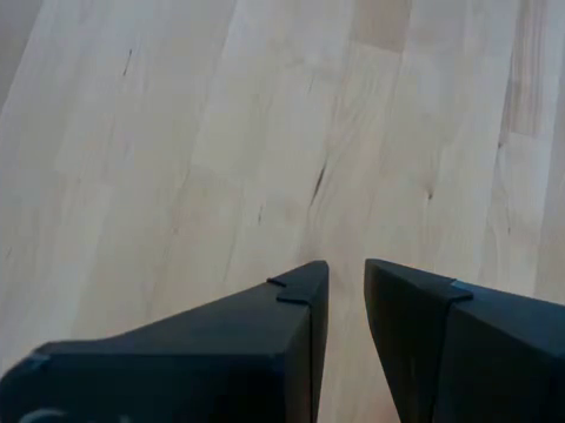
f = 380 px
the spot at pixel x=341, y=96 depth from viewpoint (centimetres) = 30.9
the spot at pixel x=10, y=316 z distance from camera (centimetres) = 27.0
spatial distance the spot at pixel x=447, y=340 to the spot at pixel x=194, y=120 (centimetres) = 27.0
